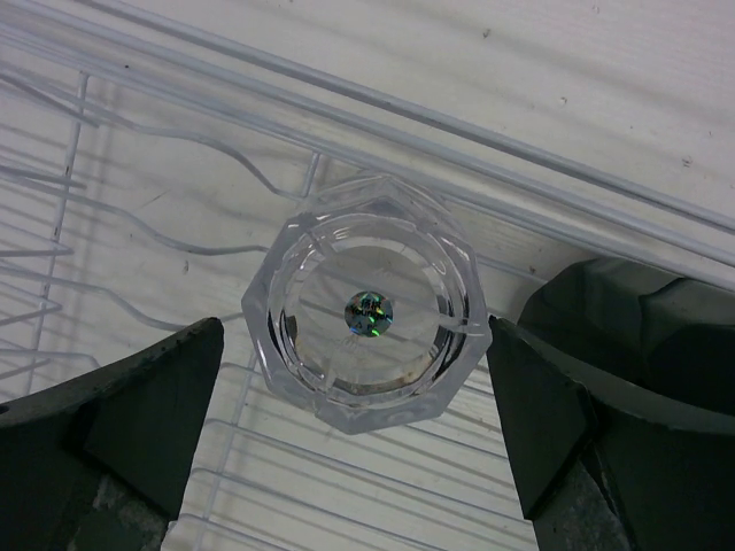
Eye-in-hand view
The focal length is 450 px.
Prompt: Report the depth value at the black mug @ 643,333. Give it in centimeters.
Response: 13.4 centimeters

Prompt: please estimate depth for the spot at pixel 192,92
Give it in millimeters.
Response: 210 millimeters

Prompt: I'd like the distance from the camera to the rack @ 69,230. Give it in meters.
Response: 0.234 meters

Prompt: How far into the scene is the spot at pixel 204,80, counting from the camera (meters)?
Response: 0.208 meters

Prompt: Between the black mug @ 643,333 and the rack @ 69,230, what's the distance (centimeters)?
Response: 26.5 centimeters

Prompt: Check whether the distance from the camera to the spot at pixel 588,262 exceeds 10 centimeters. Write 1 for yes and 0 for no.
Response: 1

